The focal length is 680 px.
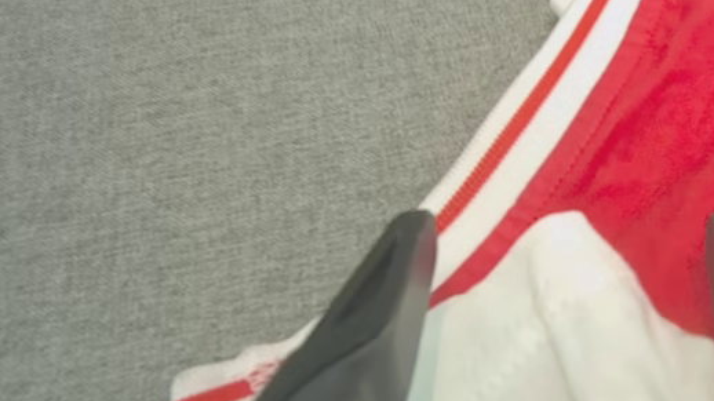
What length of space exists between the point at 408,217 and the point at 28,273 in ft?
0.294

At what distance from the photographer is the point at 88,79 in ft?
0.581

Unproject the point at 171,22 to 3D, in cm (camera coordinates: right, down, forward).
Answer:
(-4.3, -4.4, 18.1)

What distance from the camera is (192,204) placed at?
0.154 metres

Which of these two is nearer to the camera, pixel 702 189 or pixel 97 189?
pixel 702 189

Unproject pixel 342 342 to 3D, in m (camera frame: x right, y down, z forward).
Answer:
(-0.001, 0.016, 0.082)

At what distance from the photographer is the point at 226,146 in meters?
0.159

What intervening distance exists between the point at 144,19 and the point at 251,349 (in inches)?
3.66

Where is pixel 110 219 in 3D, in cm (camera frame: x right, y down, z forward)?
(-4.9, 0.4, 15.6)

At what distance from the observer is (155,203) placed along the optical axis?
0.156 m

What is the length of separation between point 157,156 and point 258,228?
0.030m

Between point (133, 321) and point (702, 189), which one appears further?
point (133, 321)

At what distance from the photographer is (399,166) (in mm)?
147

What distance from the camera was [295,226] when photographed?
0.146m

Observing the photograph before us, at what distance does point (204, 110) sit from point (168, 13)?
1.34 inches

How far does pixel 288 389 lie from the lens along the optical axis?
77 mm

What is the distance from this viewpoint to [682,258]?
10.7 centimetres

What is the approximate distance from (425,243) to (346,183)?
52 mm

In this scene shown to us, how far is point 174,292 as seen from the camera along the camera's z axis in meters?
0.145

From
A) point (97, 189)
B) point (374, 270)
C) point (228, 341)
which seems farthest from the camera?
point (97, 189)

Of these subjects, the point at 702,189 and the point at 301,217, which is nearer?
the point at 702,189

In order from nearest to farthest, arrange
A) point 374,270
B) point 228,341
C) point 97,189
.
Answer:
point 374,270, point 228,341, point 97,189

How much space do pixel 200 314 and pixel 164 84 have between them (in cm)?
5.9
